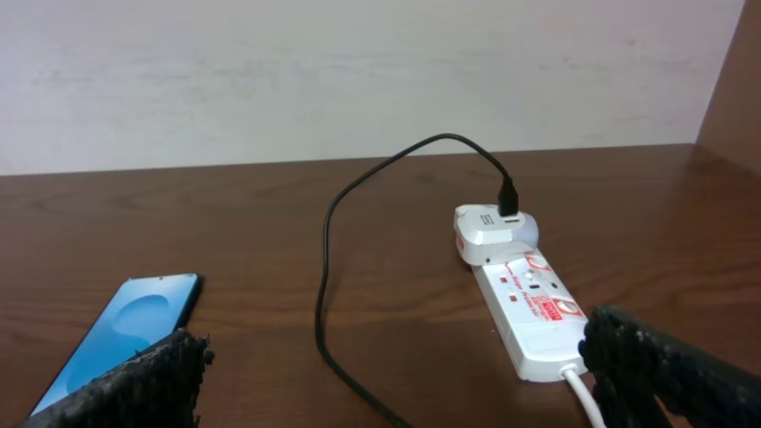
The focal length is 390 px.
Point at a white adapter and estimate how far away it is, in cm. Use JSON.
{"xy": [538, 314], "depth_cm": 29.1}
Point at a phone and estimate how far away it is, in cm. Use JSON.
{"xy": [149, 308], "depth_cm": 33.2}
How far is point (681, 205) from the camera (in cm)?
48.1
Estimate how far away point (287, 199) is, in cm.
50.4
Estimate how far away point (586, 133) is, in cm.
61.7
